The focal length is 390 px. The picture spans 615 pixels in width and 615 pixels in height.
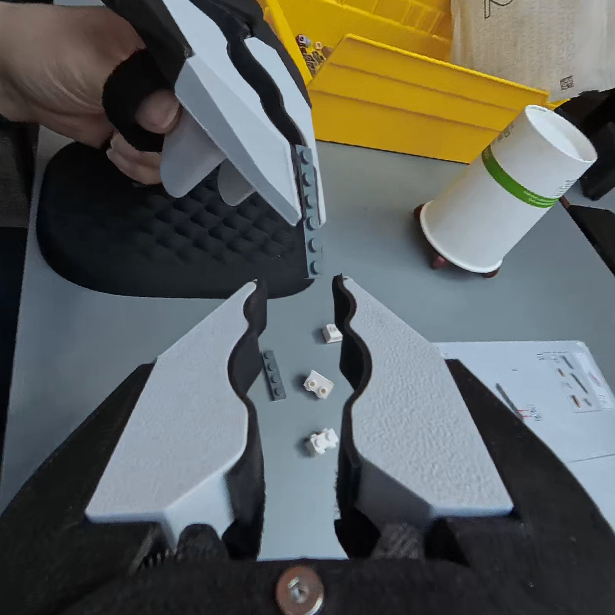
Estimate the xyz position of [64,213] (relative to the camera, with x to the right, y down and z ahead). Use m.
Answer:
(-0.143, -0.055, 0.234)

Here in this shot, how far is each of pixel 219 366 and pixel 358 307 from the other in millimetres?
44

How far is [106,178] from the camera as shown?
10.18 inches

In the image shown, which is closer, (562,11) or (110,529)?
(110,529)

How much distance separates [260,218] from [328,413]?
14.7cm

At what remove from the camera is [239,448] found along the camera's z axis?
0.073m

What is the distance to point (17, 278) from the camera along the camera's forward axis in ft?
1.016

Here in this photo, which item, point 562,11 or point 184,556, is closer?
point 184,556

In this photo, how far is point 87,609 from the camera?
0.156 ft

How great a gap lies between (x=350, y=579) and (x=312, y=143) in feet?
0.487

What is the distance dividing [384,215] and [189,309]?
21.3cm

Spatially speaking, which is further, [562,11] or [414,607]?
[562,11]

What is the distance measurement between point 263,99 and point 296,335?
0.146 meters

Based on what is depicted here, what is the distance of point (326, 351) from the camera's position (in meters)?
0.269

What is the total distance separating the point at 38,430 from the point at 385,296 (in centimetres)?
24.2

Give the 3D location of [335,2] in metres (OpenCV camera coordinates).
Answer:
(0.033, -0.356, 0.471)

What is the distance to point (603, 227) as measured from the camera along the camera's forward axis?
531 millimetres

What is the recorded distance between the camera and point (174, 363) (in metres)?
0.094

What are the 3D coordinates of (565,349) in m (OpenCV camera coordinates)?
(0.236, 0.038, 0.361)

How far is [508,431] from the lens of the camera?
0.076 m

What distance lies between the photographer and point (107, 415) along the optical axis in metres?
0.080
